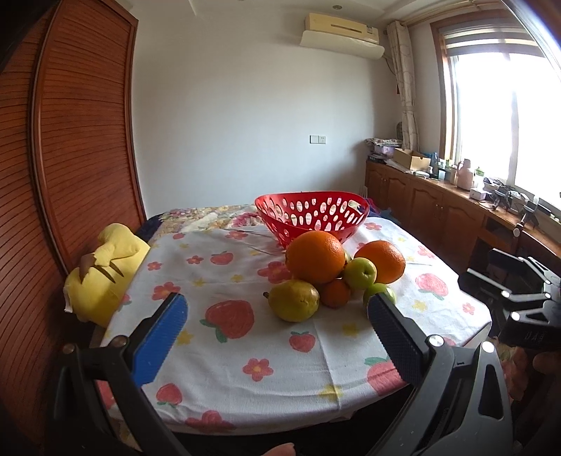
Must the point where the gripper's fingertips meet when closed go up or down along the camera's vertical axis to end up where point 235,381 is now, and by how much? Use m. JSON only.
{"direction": "down", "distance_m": 0.139}

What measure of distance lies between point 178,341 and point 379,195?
7.279 ft

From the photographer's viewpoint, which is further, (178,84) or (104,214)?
(178,84)

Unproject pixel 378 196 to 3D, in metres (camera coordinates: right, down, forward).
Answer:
(1.047, -0.377, 2.074)

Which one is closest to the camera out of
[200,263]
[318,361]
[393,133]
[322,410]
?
[322,410]

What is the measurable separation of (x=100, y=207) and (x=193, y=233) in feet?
2.02

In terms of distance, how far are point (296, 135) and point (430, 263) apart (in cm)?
191.8

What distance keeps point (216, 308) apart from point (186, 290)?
0.252 feet

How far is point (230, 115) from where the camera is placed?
1.82 m

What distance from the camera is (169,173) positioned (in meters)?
1.97

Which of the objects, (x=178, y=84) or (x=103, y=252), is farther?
(x=178, y=84)

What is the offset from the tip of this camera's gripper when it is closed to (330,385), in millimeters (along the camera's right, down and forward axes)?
(60, 141, 67)

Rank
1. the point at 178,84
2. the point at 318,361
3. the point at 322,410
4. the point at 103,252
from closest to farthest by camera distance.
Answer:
1. the point at 322,410
2. the point at 318,361
3. the point at 103,252
4. the point at 178,84

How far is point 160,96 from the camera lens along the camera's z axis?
158.3 centimetres

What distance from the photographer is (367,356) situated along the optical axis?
0.23 m

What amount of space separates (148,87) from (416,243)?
8.080ft

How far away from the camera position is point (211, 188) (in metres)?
2.12

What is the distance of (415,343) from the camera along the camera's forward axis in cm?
6.1

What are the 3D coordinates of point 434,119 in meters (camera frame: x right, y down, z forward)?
(1.472, -1.071, 1.430)

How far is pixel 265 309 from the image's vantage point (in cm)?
31.4

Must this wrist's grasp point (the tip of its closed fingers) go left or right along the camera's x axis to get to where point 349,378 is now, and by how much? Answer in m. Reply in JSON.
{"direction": "right", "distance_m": 0.083}

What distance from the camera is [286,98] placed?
1.81 meters

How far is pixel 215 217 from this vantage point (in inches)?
51.66

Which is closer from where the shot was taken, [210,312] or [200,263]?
[210,312]

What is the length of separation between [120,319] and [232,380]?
218 mm

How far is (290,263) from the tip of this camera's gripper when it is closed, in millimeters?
173

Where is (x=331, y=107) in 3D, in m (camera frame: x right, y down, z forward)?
(0.544, -1.282, 1.898)
